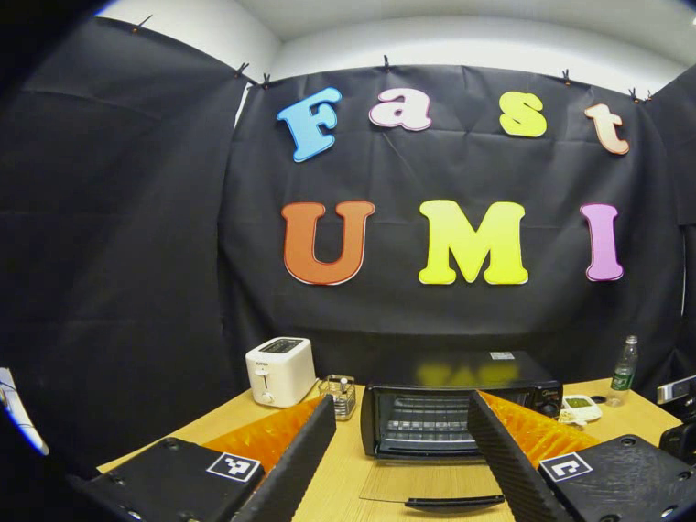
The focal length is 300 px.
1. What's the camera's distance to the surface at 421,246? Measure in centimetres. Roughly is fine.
88
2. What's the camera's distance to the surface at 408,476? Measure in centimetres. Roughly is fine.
37
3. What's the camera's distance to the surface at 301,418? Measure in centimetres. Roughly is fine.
11
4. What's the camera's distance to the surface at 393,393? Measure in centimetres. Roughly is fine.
41
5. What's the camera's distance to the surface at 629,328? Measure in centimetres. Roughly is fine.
63
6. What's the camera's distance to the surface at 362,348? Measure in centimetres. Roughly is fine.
88
